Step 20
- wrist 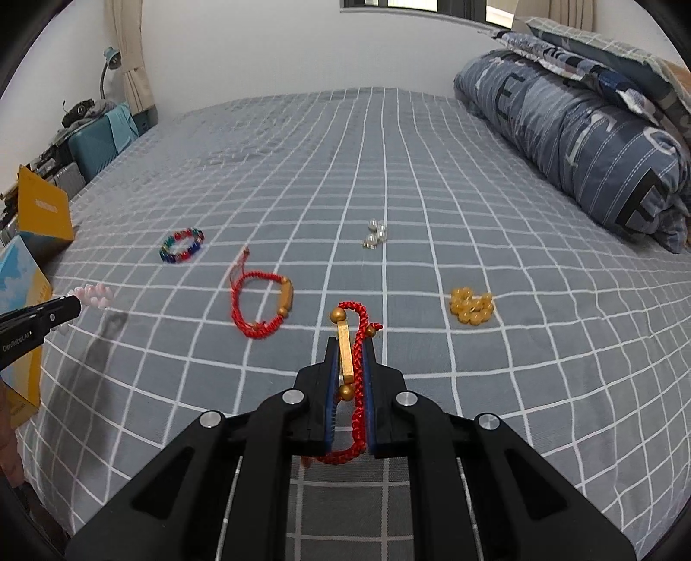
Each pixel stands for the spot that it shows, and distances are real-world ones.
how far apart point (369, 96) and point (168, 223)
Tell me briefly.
Around 83.0 cm.
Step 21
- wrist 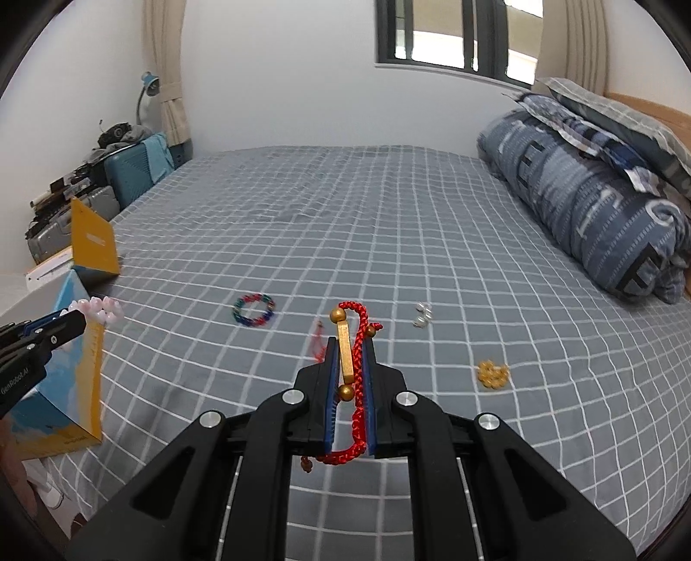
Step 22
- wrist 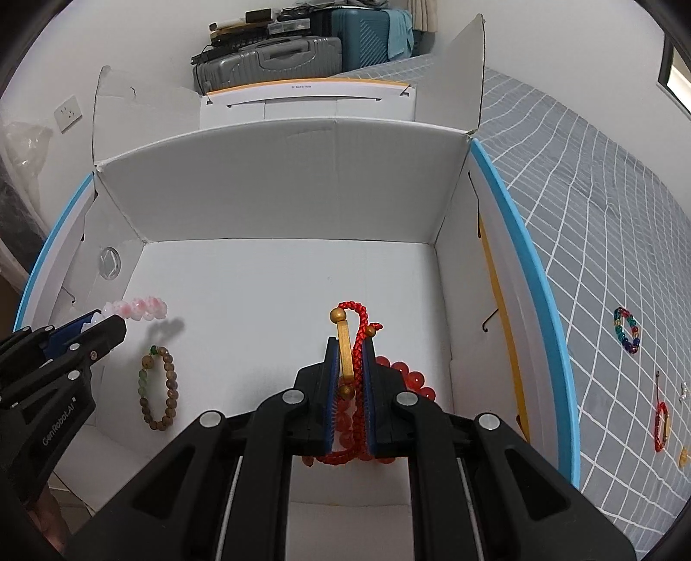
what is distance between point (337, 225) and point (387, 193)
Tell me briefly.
Estimated: 5.4 cm.
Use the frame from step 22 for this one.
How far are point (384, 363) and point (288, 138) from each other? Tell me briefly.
Around 16.7 cm, point to point.
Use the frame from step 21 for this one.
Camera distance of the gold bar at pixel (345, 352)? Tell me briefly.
11.1 cm.
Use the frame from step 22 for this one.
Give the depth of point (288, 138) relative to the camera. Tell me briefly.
I'd say 15.9 cm.
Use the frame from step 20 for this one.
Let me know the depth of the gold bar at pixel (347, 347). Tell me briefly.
Maybe 11.2 cm.
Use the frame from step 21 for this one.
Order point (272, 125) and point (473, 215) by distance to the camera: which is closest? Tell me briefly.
I'd say point (473, 215).
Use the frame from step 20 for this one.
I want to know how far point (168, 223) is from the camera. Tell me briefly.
Close to 32.0 cm.
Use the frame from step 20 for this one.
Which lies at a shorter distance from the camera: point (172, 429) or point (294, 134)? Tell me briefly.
Point (172, 429) is nearer the lens.
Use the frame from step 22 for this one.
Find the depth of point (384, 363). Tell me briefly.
The camera is 17.4 cm from point (384, 363).
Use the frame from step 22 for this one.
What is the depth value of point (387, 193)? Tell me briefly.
The camera is 19.8 cm from point (387, 193).
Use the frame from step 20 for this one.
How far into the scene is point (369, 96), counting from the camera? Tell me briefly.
79.9 cm, roughly.
